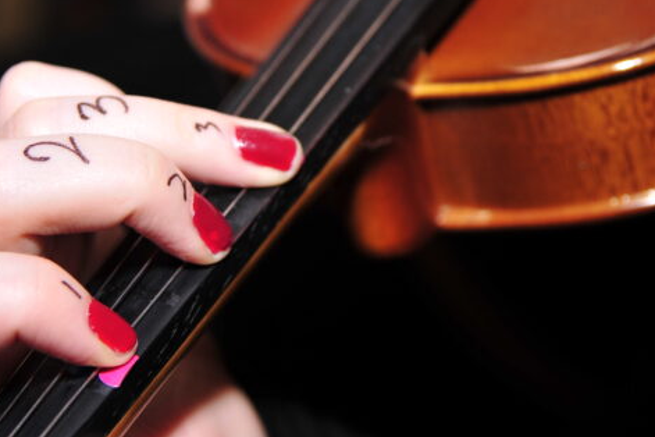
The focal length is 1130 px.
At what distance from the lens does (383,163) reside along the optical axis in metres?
0.41

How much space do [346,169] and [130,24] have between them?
0.46m

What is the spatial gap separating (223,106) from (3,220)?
91mm

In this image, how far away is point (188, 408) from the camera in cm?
38

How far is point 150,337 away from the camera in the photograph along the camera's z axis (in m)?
0.32

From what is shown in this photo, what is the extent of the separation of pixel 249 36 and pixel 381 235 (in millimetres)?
109

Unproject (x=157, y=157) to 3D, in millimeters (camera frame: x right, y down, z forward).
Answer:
(-48, -17, 324)

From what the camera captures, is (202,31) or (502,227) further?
(202,31)

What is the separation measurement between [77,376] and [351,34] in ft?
0.51

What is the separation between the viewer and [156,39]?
29.8 inches

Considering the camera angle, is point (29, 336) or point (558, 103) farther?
point (558, 103)

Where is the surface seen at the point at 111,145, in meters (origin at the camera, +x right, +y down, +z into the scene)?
(-0.06, -0.02, 0.32)

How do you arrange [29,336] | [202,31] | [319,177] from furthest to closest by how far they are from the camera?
[202,31] > [319,177] > [29,336]

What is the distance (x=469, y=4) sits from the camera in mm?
430

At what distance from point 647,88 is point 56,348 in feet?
0.70

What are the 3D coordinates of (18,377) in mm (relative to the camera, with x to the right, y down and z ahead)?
(-87, 45, 325)

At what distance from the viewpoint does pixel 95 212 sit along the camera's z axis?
1.04ft

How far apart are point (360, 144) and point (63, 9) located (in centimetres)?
123

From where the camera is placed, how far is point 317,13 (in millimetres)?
414

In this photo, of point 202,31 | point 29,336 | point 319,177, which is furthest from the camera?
point 202,31

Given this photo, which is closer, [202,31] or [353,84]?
[353,84]

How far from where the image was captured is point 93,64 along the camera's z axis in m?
0.72

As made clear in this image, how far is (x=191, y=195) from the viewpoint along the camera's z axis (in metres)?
0.33
